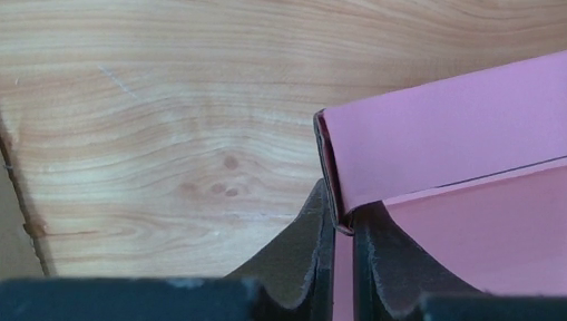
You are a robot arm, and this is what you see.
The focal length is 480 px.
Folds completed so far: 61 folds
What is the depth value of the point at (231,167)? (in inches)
About 7.4 inches.
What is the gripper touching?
It seems to be gripping the edge of a pink, flat-sided object.
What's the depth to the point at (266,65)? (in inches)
About 7.3 inches.
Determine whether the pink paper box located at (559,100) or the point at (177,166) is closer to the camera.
The pink paper box located at (559,100).
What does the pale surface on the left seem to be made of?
It looks like wood or a wood-grain laminate.
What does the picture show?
A dark gripper at the edge of a pink, thin-walled object, above a light surface with a wood-grain pattern.
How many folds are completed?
61 folds
